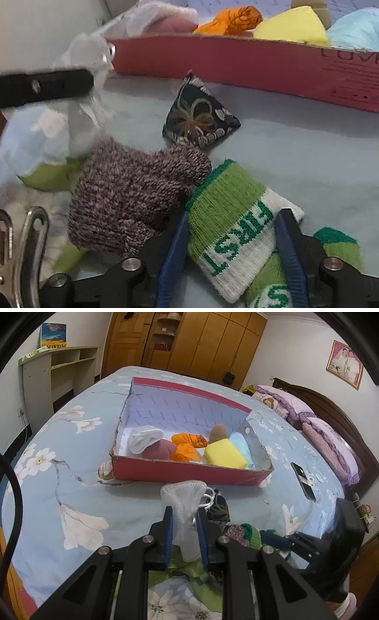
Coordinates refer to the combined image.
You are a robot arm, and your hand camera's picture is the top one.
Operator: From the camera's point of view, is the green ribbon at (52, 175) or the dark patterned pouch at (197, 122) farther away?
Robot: The green ribbon
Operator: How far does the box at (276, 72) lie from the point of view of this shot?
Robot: Approx. 0.162 meters
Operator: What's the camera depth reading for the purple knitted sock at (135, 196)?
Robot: Approx. 0.112 meters
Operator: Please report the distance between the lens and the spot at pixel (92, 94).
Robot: Approx. 0.148 meters
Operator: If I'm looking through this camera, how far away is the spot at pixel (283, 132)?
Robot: Approx. 0.156 meters
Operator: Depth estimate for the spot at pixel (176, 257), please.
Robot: Approx. 0.092 meters
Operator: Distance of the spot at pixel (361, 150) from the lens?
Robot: Approx. 0.128 meters
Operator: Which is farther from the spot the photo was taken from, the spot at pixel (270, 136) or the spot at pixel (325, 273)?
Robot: The spot at pixel (270, 136)
